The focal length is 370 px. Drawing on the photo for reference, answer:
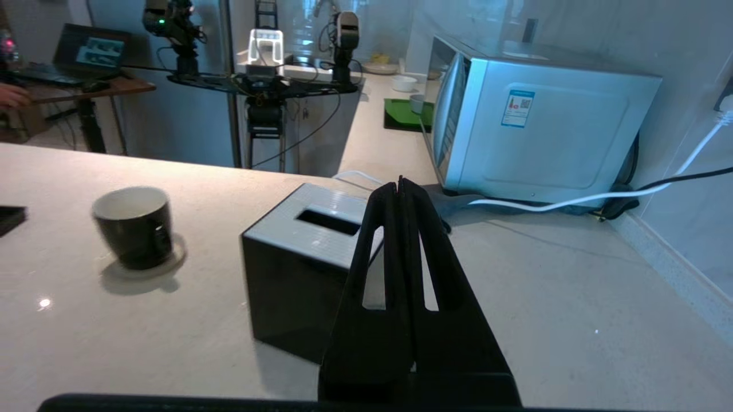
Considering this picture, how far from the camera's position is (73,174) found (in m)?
0.73

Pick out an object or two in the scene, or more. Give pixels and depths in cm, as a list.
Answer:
- cup (135,226): 46.7 cm

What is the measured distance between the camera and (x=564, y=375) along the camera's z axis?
1.368ft

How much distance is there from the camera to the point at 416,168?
0.91 m

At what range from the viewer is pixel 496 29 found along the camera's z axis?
65.76 inches

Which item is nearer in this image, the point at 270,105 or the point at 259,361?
the point at 259,361

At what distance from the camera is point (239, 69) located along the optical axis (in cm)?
177.3

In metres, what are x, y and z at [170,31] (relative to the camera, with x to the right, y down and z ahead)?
(-0.694, -0.613, 1.293)

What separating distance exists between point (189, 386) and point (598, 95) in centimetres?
76.7

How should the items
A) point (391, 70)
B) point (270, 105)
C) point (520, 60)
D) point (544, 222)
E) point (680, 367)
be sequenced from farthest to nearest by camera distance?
point (391, 70) > point (270, 105) > point (544, 222) > point (520, 60) > point (680, 367)

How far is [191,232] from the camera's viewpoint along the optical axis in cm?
60.6

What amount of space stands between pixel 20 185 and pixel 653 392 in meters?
1.04

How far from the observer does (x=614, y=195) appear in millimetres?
681

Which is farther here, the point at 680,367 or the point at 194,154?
the point at 194,154

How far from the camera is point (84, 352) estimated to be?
1.311 ft

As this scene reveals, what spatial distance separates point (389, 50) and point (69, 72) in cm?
149.8

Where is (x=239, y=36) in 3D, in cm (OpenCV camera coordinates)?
(-61.4, -80.5, 175.3)

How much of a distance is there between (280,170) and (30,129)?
2.42 m
